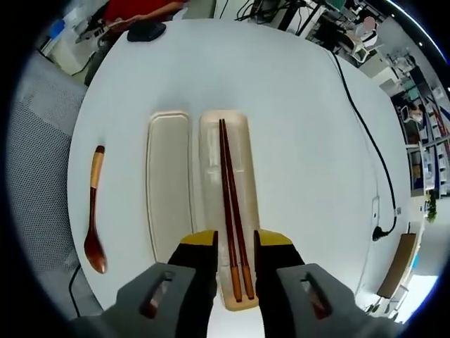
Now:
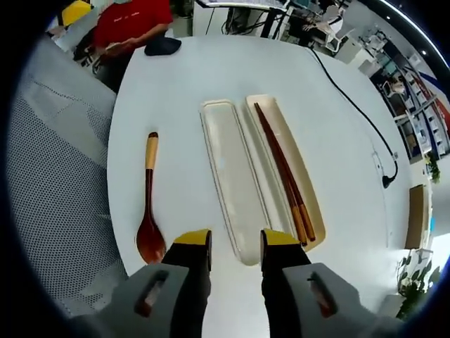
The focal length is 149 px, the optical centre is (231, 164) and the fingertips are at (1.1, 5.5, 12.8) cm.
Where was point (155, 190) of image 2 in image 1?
[98, 209]
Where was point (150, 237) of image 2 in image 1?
[92, 250]
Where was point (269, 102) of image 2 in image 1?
[239, 122]
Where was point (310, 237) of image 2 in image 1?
[248, 296]
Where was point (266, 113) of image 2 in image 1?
[232, 137]
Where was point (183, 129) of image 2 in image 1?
[127, 146]
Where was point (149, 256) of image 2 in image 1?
[93, 265]
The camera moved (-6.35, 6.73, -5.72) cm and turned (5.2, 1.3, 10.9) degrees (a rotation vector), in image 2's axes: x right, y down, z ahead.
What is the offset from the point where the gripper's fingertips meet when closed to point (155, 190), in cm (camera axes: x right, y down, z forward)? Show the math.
Same point in image 1: (98, 209)
Lens distortion: too large to triangulate
Depth by eye ≈ 17.5 cm
Right of the camera ≈ -10.0 cm
Down from the camera ≈ 3.3 cm
From the fingertips = (right, down, depth) - fingertips = (-10.0, 3.3, 17.5) - (1.1, 5.5, 12.8) = (-11.1, -2.2, 4.7) cm
Between the fingers? no
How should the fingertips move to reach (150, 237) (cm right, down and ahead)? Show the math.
Same point in image 1: (92, 250)
Lens distortion: too large to triangulate
Depth by eye ≈ 14.4 cm
Right of the camera ≈ -9.9 cm
Down from the camera ≈ 8.8 cm
From the fingertips = (right, down, depth) - fingertips = (-9.9, 8.8, 14.4) - (1.1, 5.5, 12.8) = (-11.0, 3.3, 1.6) cm
Between the fingers? no
